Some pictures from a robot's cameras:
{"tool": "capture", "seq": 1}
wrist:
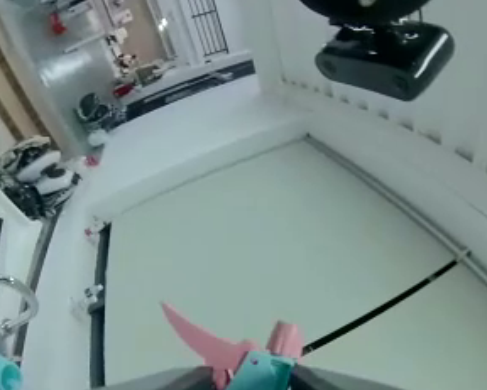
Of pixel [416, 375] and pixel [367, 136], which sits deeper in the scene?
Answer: Pixel [367, 136]
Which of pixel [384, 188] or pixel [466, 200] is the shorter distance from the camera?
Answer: Pixel [466, 200]
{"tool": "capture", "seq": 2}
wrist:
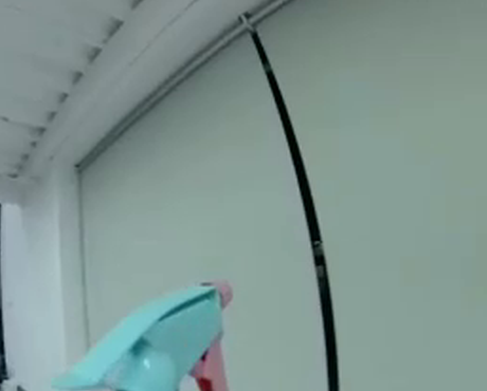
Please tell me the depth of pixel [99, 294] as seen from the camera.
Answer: Roughly 1.84m
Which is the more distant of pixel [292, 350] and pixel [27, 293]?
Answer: Pixel [27, 293]
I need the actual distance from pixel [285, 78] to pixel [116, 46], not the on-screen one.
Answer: Roughly 1.04m
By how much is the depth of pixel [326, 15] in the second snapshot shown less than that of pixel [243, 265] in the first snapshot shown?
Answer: 0.24m
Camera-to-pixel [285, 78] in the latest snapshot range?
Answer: Roughly 1.30m
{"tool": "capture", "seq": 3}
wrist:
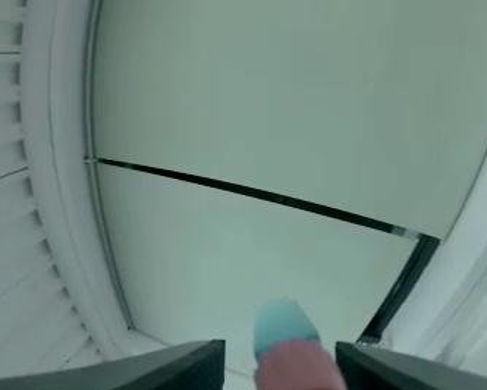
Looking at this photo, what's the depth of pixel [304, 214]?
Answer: Roughly 1.09m
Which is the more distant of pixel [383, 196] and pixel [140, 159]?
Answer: Pixel [140, 159]
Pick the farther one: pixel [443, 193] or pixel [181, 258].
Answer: Pixel [181, 258]
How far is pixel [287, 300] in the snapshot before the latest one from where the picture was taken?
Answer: Roughly 1.12m
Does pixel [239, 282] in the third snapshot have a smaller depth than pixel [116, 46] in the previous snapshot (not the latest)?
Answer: Yes
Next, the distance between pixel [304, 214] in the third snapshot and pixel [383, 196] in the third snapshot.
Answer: Roughly 0.40m
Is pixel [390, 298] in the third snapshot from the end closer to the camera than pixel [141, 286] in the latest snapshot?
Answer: Yes
